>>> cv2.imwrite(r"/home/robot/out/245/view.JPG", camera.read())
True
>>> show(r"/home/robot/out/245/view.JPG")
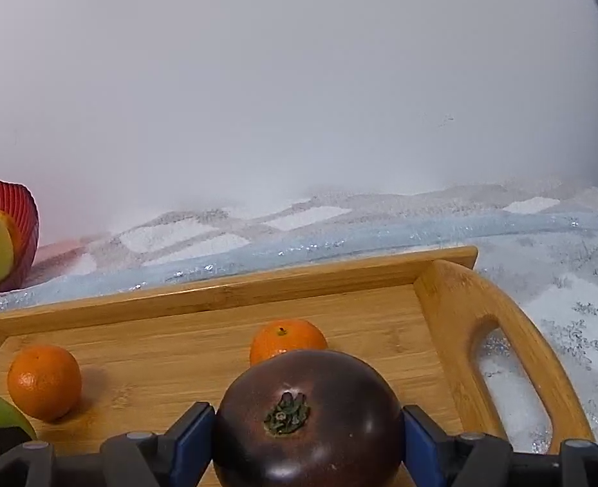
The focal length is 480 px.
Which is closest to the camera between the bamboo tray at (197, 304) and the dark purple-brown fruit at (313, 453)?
the dark purple-brown fruit
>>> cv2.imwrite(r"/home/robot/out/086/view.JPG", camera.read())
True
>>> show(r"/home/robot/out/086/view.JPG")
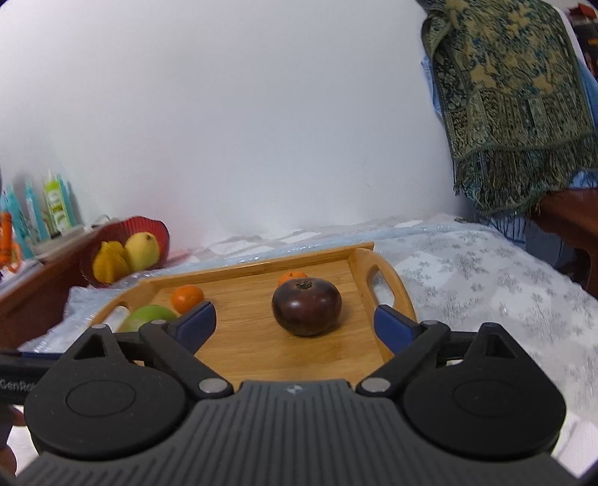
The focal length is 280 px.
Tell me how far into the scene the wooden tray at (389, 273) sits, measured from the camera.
271 mm
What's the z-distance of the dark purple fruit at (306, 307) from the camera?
237 mm
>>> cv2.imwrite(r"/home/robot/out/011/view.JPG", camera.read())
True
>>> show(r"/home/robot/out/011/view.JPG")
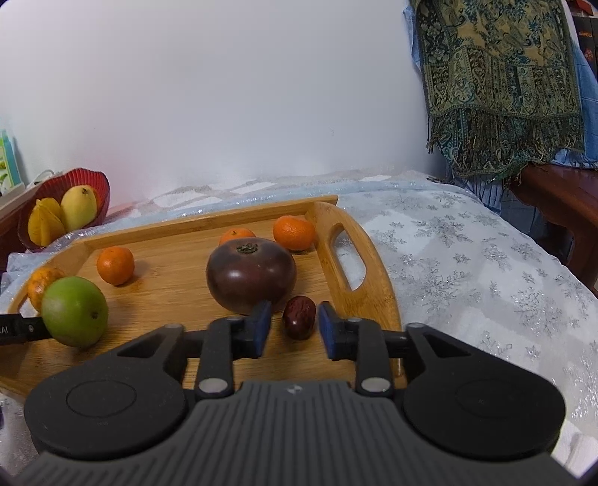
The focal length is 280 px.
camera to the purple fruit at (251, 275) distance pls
177 mm
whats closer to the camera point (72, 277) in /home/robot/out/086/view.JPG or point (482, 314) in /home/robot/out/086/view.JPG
point (482, 314) in /home/robot/out/086/view.JPG
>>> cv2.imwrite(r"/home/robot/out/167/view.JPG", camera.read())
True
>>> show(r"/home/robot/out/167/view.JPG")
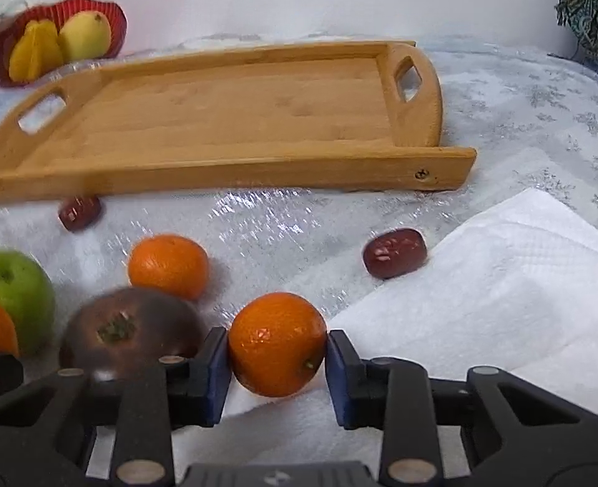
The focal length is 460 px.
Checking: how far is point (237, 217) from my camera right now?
262 mm
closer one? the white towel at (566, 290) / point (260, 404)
point (260, 404)
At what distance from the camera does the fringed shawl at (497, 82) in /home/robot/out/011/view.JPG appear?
423 mm
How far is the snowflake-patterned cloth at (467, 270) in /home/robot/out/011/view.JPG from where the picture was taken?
228 mm
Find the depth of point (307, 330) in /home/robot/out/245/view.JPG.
215 mm
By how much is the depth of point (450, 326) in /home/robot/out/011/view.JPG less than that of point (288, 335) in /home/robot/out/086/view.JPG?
87 mm
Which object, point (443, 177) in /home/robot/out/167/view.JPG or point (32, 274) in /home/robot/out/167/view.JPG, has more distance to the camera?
point (443, 177) in /home/robot/out/167/view.JPG
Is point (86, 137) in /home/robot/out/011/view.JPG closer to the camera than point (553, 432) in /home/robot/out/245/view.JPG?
no
